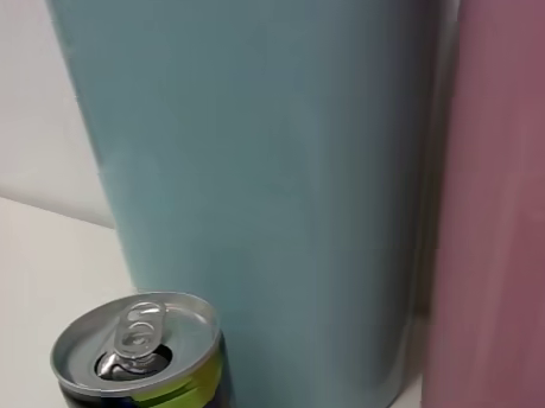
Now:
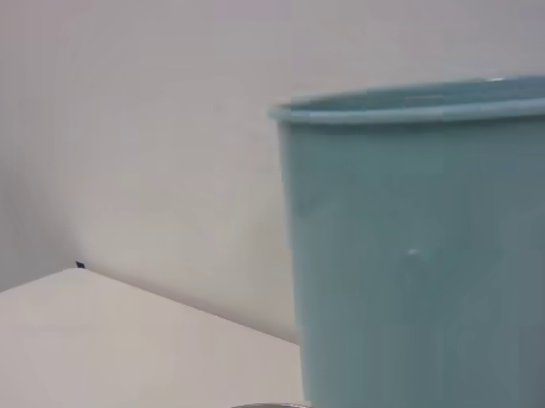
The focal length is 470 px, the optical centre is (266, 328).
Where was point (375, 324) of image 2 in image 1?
[134, 145]
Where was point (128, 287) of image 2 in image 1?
[27, 207]
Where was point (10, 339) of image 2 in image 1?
out of view
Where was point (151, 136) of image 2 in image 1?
[20, 27]
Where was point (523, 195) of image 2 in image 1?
out of view
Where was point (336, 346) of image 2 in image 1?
[118, 186]
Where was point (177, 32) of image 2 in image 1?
out of view
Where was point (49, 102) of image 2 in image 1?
out of view
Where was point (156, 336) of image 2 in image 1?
[44, 249]
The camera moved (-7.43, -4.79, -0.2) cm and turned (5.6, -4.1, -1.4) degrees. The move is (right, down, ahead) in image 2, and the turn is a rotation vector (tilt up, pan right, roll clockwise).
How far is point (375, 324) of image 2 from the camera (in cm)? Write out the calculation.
In image 1: (134, 145)
Lens distortion: small
Without the rotation = (134, 145) rotated by (-5.6, 4.1, 1.4) degrees = (177, 196)
Parallax in x = 177 − 375 = -198 px
Pixels from centre = 177 − 266 = -89 px
Depth = (focal length × move right − pixels from centre × move ahead) / parallax = (470 × (-7.43) − (-89) × (-0.2)) / (-198) = (-3492.1 − 17.8) / (-198) = -3509.9 / (-198) = 17.7 cm
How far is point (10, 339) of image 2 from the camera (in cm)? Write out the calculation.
In image 1: out of view, so can't triangulate
Estimated depth ≈ 53.0 cm
